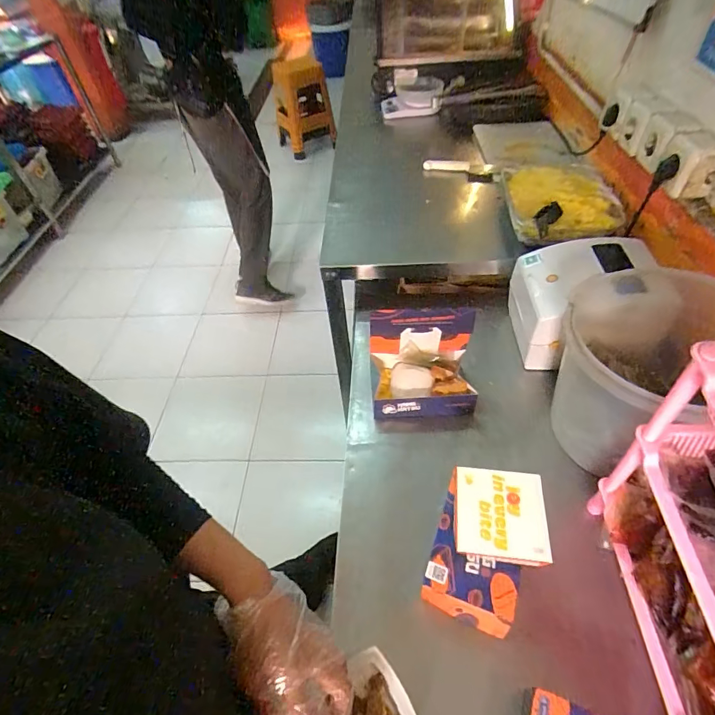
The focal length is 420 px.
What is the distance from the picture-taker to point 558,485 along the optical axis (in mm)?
654

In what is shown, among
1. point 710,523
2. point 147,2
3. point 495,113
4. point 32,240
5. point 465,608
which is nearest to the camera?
point 710,523

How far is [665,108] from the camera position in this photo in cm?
71.5

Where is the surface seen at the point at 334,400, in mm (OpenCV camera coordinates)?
(-94, 174, 1723)

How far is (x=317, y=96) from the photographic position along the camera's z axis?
2.49 meters

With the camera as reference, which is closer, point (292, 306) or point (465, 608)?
point (465, 608)

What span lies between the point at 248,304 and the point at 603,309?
156.9 centimetres

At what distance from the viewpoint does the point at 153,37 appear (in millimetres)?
1344

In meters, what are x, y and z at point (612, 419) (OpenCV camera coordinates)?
(0.355, 0.086, 0.590)

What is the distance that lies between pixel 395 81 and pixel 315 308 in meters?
0.92

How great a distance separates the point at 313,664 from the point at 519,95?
1.36 m

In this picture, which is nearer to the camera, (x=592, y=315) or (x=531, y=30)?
(x=592, y=315)

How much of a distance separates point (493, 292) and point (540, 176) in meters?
0.31

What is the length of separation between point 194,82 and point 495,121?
101.5 centimetres

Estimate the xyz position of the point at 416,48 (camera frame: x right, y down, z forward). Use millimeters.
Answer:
(192, -1005, 1381)

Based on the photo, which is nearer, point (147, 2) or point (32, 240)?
point (147, 2)

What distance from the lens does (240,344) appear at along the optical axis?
1994 millimetres

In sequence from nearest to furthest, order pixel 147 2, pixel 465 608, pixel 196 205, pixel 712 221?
pixel 465 608
pixel 712 221
pixel 147 2
pixel 196 205

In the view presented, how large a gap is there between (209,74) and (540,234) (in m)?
1.20

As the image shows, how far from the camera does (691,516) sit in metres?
0.45

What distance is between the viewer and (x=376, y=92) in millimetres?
1512

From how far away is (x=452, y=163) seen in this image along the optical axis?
3.559 ft

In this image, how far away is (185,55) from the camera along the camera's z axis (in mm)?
1348
